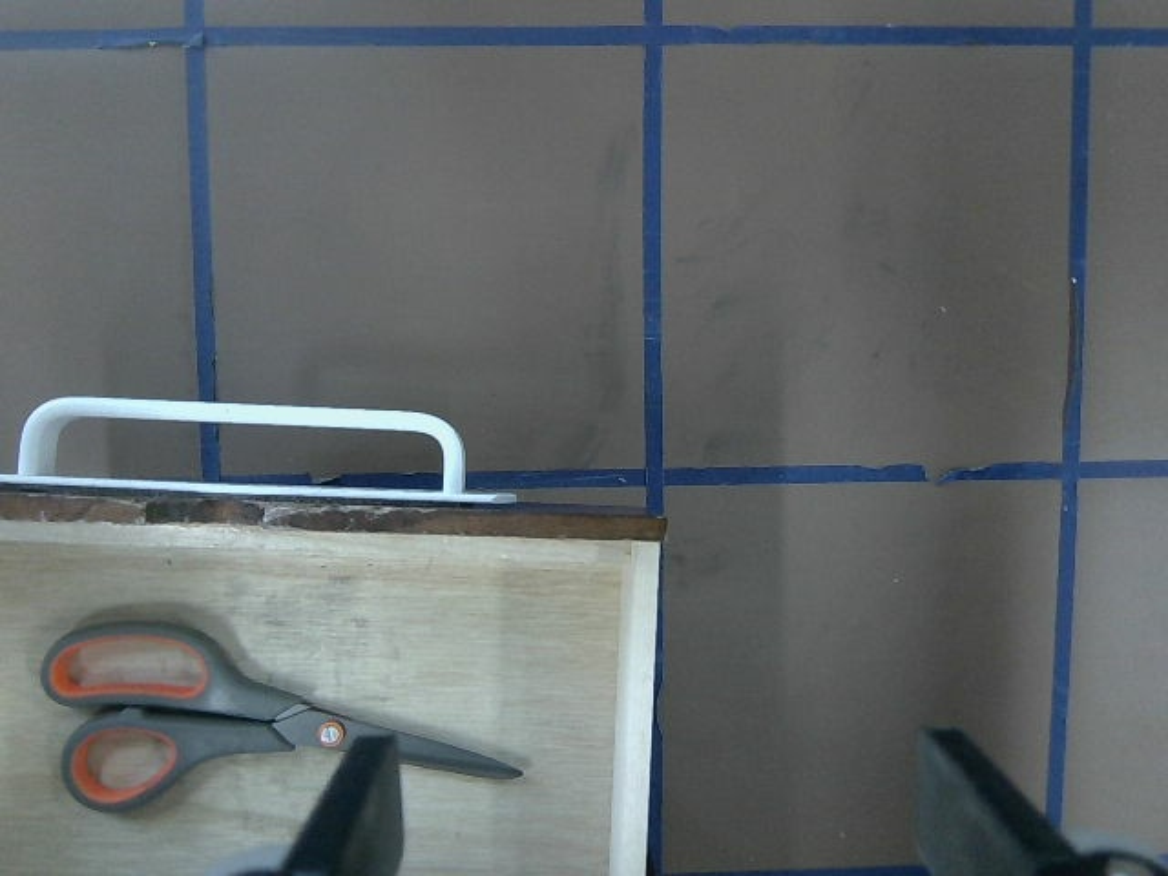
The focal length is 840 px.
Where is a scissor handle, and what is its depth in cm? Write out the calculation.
Location: (106, 665)
Endpoints: (169, 707), (175, 625)
Apparent size = √((175 − 169)² + (707 − 625)²) = 82 px
Actual size ≈ 3.3 cm
Distance = focal length × actual size ÷ apparent size = 840 × 3.3 ÷ 82 = 33.8 cm
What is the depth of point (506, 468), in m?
0.475
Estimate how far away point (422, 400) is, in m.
0.470
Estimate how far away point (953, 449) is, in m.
0.483
